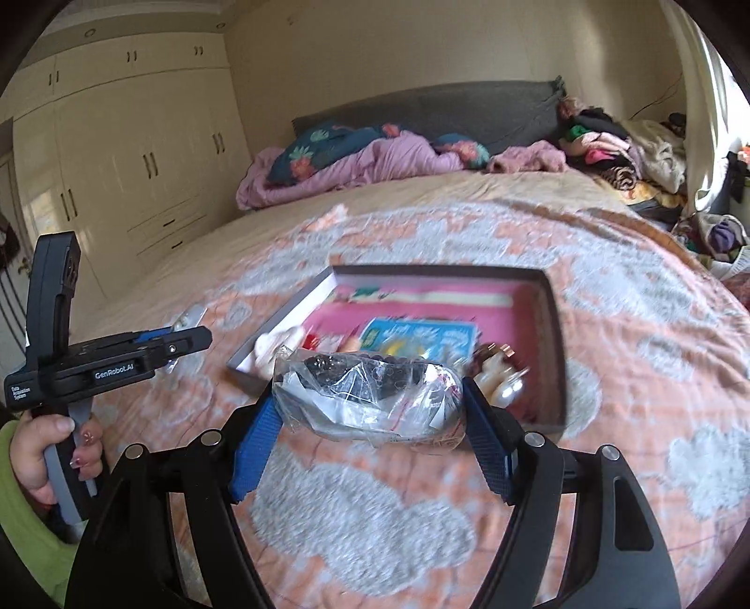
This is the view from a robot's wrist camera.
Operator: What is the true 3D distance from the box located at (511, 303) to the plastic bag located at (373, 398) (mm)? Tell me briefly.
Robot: roughly 280 mm
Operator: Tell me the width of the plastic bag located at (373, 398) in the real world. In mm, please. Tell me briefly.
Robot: It measures about 31 mm.
